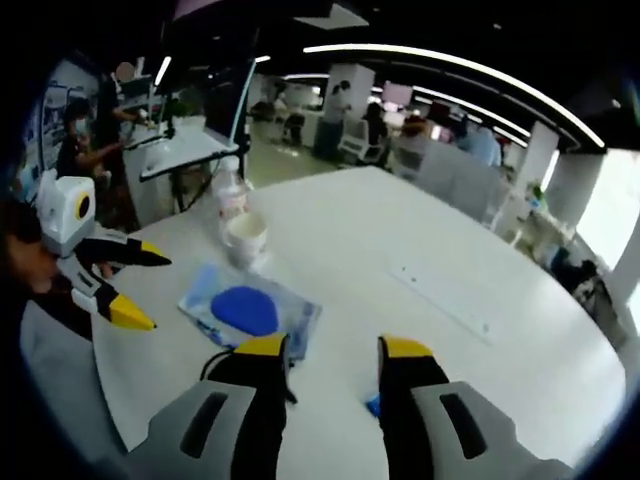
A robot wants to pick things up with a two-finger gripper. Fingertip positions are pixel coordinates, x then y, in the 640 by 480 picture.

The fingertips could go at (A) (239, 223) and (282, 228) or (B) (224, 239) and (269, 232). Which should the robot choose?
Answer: B

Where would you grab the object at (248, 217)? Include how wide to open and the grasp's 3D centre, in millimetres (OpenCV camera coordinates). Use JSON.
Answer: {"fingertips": [[223, 241], [272, 236]], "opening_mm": 88, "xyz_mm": [-142, -8, 350]}

